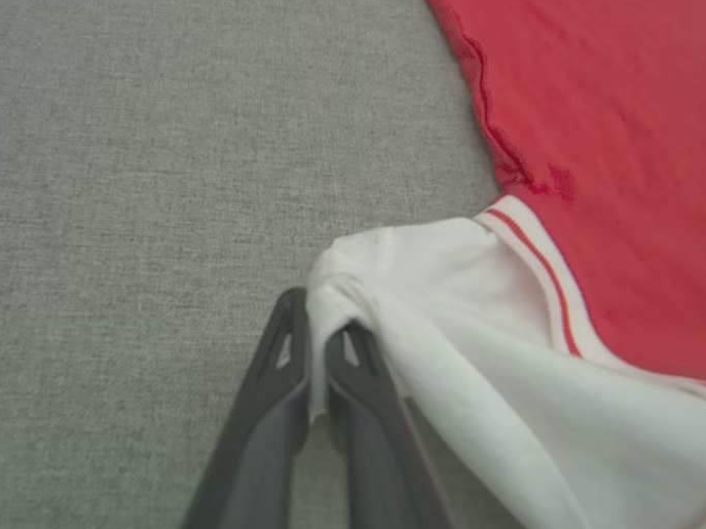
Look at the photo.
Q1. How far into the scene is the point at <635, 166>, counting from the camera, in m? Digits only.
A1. 0.197

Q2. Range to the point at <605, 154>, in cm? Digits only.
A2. 19.7

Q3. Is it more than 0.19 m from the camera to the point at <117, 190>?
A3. no

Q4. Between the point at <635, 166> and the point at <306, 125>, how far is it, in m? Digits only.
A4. 0.123

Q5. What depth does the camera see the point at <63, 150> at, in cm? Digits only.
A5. 15.1

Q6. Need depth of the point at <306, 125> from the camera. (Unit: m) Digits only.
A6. 0.176

